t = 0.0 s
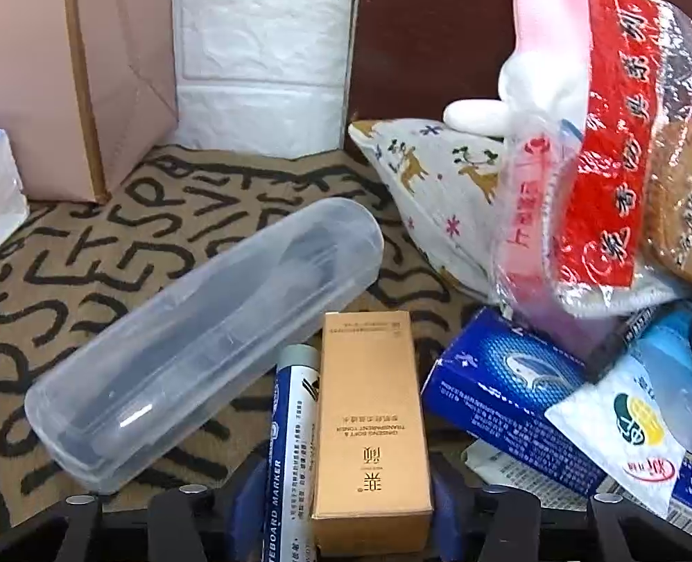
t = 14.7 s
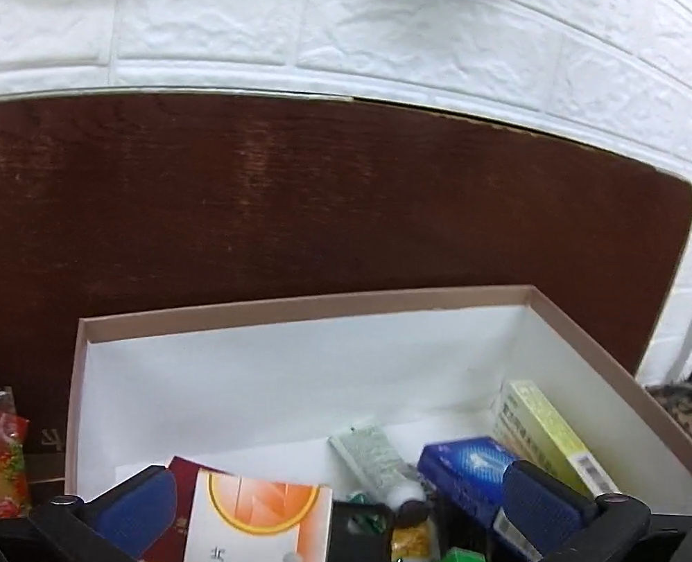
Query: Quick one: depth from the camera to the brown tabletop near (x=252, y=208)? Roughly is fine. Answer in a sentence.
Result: The brown tabletop near (x=252, y=208) has a depth from the camera of 279 mm.
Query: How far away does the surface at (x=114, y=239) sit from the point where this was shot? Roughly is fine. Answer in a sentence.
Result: The z-distance from the camera to the surface at (x=114, y=239) is 257 mm.
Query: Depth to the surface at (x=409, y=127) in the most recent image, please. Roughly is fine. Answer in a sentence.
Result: Seen from the camera, the surface at (x=409, y=127) in the most recent image lies at a depth of 292 mm.
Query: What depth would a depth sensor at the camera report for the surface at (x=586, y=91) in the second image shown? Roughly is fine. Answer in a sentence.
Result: Seen from the camera, the surface at (x=586, y=91) in the second image shown lies at a depth of 372 mm.
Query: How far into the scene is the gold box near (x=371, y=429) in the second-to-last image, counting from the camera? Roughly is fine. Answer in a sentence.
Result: The range from the camera to the gold box near (x=371, y=429) in the second-to-last image is 131 mm.
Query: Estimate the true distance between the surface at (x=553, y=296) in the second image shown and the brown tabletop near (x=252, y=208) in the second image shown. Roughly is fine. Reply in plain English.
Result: Straight-line distance, the surface at (x=553, y=296) in the second image shown to the brown tabletop near (x=252, y=208) in the second image shown: 249 mm.
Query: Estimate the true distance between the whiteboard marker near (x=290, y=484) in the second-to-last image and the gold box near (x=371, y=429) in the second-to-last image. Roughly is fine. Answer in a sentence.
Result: The real-world distance between the whiteboard marker near (x=290, y=484) in the second-to-last image and the gold box near (x=371, y=429) in the second-to-last image is approximately 26 mm.
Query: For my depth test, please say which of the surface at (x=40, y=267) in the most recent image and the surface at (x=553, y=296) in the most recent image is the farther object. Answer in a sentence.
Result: In terms of distance to the camera, between the surface at (x=40, y=267) in the most recent image and the surface at (x=553, y=296) in the most recent image the larger belongs to the surface at (x=553, y=296) in the most recent image.
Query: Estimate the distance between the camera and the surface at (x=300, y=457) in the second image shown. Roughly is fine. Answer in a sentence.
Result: The estimated depth of the surface at (x=300, y=457) in the second image shown from the camera is 346 mm.
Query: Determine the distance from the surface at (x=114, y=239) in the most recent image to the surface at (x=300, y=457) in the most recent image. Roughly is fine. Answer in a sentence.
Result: The direct distance between the surface at (x=114, y=239) in the most recent image and the surface at (x=300, y=457) in the most recent image works out to 195 mm.
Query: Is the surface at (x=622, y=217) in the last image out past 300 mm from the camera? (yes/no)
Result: Yes.
